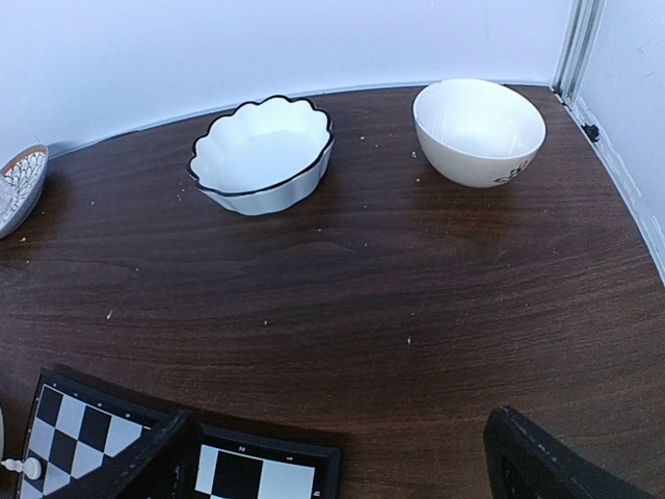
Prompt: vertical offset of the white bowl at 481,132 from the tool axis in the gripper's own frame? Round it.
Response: up by 6 centimetres

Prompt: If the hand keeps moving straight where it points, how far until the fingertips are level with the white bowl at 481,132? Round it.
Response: 27 centimetres

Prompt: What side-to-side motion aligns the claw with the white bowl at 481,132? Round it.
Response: right by 14 centimetres

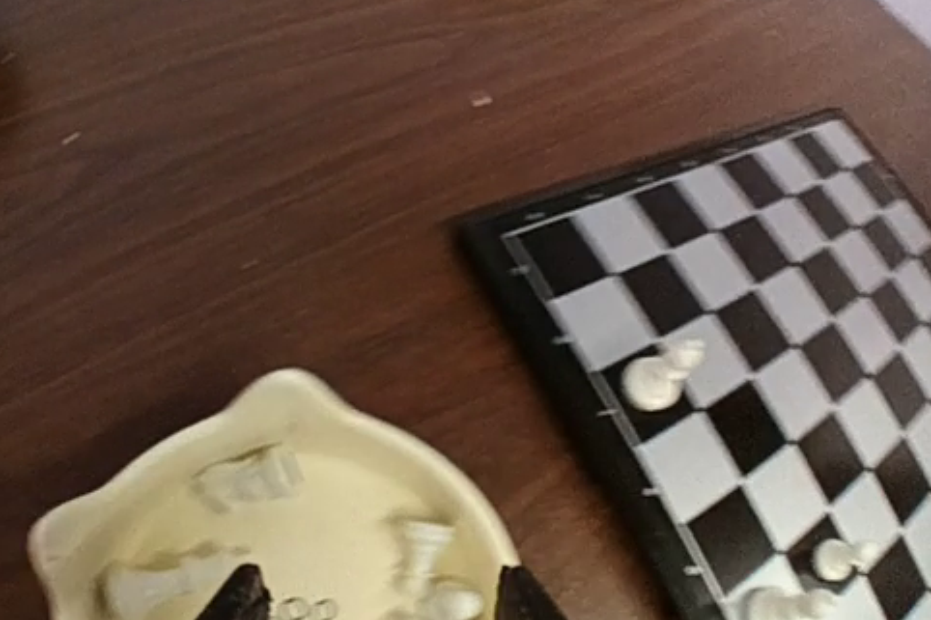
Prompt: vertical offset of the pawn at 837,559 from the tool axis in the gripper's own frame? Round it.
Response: down by 9 centimetres

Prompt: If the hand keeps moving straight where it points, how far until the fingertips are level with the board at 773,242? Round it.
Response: 18 centimetres

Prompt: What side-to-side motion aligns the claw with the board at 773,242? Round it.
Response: right by 18 centimetres

